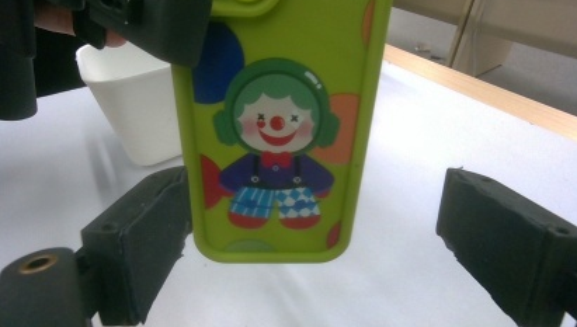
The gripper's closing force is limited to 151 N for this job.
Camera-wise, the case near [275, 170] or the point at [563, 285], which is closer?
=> The point at [563, 285].
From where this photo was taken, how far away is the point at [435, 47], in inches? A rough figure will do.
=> About 85 in.
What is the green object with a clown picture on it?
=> It looks like a phone case.
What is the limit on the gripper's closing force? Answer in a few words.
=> 151 N
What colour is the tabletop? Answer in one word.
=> White
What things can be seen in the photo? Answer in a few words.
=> Phone case, white container, table, gripper jaws
